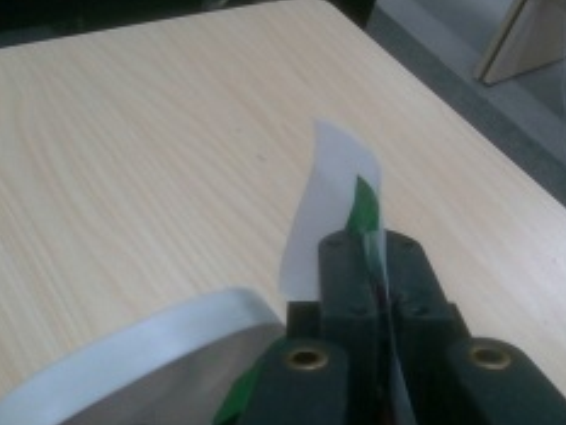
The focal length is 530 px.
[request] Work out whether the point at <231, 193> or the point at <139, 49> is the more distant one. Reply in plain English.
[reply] Looks like the point at <139, 49>.
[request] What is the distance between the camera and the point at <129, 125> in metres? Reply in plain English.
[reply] About 0.398 m from the camera.
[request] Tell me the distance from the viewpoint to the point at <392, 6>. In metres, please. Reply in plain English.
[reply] It's 1.974 m away.
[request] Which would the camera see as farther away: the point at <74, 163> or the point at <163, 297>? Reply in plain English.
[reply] The point at <74, 163> lies farther out.
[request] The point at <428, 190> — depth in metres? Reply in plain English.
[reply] It's roughly 0.413 m from the lens.
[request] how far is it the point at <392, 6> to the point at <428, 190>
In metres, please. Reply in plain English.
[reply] Approximately 1.756 m.
